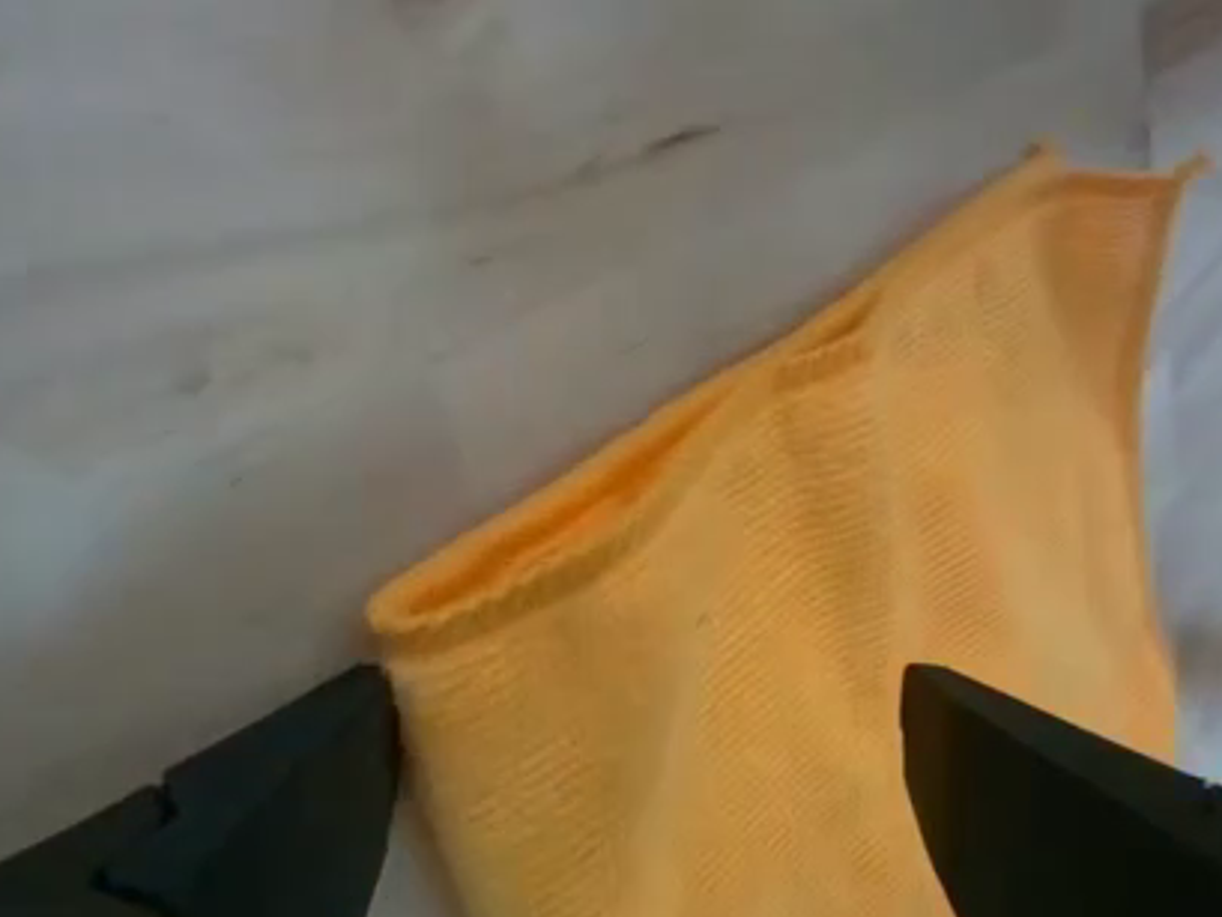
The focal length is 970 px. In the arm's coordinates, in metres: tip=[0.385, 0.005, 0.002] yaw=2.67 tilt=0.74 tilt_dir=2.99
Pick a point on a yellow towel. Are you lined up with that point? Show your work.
Yellow towel: pixel (861, 515)
Where the gripper would land, going straight down: (618, 692)
Gap right in the image ≈ 0.048 m
Gap up in the image ≈ 0.018 m
Image right, in the arm's axes = (cos(yaw), sin(yaw)) = (cos(2.67), sin(2.67)) = (-0.891, 0.454)
Image up, in the arm's axes = (-sin(yaw), cos(yaw)) = (-0.454, -0.891)
Move = gap right * image right + gap up * image up = 0.048 * (-0.891, 0.454) + 0.018 * (-0.454, -0.891) = (-0.051, 0.006) m
Target = tip + move = (0.385, 0.005) + (-0.051, 0.006) = (0.334, 0.011) m
Length of the move = sqrt((-0.051)^2 + 0.006^2) = 0.051 m
Lined up (within 0.02 m)? 0.051 >= 0.02, so no
